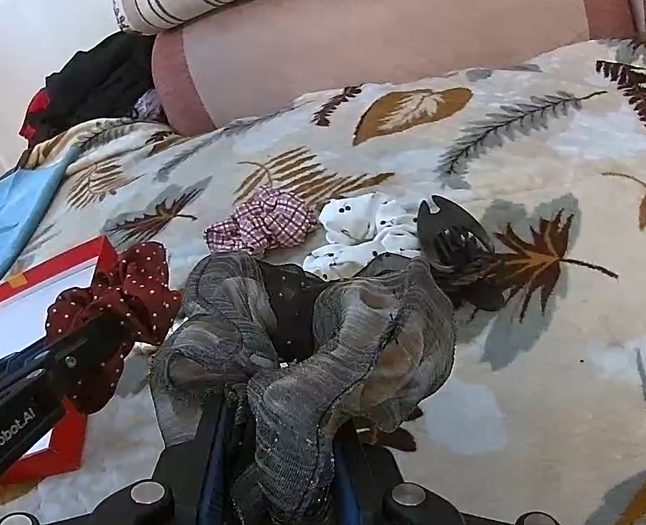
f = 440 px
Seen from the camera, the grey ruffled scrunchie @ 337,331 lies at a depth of 10.8 centimetres.
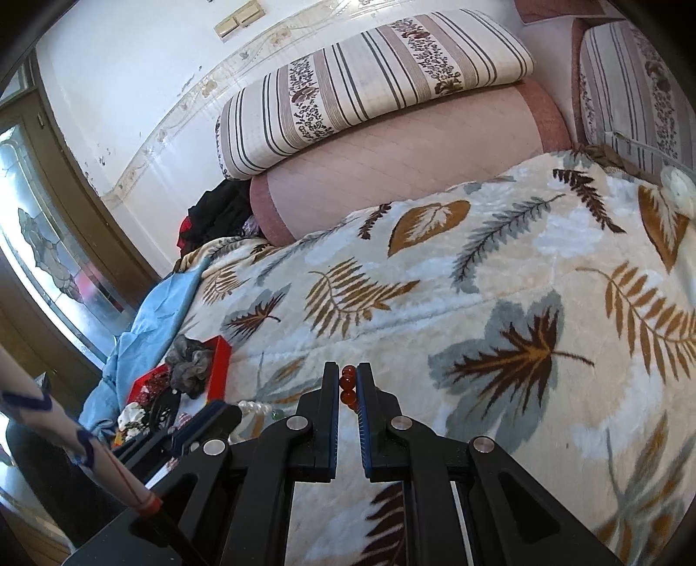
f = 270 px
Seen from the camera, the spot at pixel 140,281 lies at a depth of 106.4 centimetres.
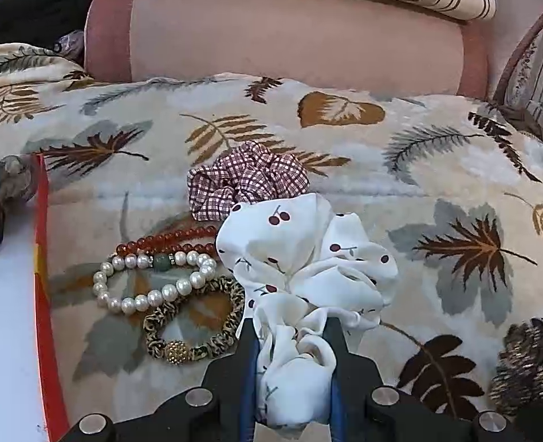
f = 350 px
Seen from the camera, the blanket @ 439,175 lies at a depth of 36.1 centimetres.
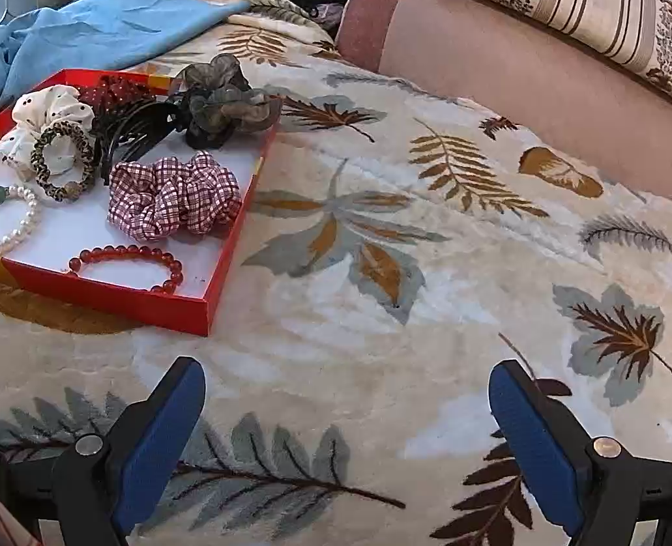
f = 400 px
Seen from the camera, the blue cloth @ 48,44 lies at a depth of 37.7 centimetres.
